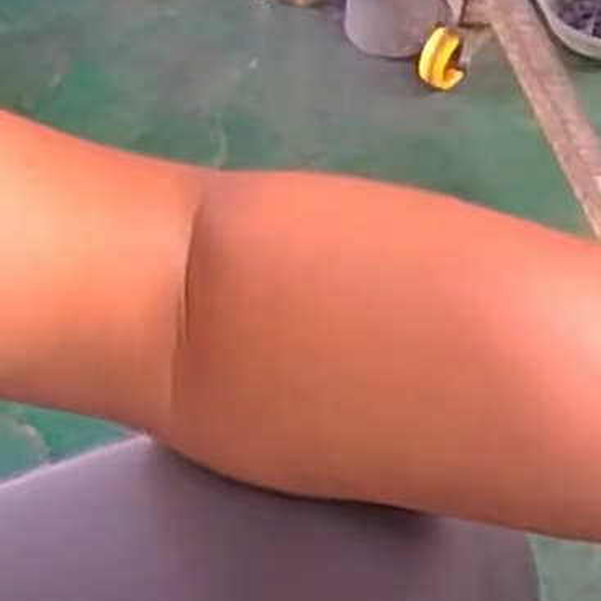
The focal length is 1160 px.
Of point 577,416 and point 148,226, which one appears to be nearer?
point 577,416

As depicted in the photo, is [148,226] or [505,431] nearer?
[505,431]

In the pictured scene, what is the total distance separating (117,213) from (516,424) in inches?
5.00

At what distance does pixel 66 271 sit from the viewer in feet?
0.998

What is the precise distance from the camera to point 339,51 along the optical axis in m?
1.246

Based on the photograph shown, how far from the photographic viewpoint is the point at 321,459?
307 millimetres

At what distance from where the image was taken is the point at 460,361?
0.267 metres

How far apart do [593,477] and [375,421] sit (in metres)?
0.059

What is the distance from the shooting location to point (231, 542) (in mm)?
344

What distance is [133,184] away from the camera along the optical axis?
328 millimetres

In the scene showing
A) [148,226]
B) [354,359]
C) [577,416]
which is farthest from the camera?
[148,226]

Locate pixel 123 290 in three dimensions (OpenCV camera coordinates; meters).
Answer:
(-0.047, -0.003, 0.310)

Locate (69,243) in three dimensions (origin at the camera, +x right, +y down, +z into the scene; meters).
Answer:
(-0.060, -0.015, 0.307)

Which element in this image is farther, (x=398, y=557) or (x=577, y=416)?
(x=398, y=557)

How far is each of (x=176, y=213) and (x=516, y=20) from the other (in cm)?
75.8

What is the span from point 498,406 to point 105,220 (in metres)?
0.122

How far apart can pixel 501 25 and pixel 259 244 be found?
77.5cm

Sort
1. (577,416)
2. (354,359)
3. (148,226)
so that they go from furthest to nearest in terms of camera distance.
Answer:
(148,226), (354,359), (577,416)

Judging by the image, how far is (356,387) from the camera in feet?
0.950

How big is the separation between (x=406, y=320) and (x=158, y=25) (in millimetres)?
1065

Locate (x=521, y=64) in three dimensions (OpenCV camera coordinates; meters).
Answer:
(0.196, -0.208, 1.002)

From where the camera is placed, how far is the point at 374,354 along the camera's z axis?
28.5 cm

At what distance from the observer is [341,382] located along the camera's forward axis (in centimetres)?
29.3
